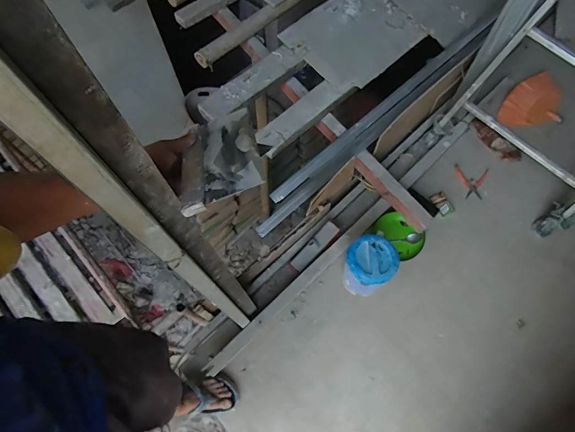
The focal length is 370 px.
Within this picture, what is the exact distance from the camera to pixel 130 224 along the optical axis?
445mm

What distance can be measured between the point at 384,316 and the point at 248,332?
486 millimetres

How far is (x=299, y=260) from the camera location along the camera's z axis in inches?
55.16

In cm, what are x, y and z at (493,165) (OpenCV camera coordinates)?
(85.8, -21.2, 155.6)

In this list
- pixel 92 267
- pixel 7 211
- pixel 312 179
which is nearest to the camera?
pixel 7 211

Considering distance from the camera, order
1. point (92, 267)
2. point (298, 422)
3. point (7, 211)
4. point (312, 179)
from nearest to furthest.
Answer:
point (7, 211)
point (298, 422)
point (312, 179)
point (92, 267)

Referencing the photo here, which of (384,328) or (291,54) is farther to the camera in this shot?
(291,54)

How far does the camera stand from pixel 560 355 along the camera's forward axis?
1308 mm

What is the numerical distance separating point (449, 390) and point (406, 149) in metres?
0.94

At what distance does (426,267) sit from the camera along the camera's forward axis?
4.553 feet

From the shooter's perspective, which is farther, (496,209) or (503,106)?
(503,106)

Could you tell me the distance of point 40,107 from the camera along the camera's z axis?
0.27 m

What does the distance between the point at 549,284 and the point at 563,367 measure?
0.29 meters

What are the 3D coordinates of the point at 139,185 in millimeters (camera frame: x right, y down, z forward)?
(-169, -35, 427)

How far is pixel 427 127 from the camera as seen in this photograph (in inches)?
63.09

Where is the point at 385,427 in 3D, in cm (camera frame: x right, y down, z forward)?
(32.0, 69.0, 121.9)

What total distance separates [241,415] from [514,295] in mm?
1050

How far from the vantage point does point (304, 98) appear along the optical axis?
1.45 meters

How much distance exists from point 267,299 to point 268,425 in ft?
1.35

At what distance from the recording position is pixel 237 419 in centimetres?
121.2

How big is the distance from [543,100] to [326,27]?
3.501ft

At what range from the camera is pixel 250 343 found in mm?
1265

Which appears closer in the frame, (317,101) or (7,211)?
(7,211)
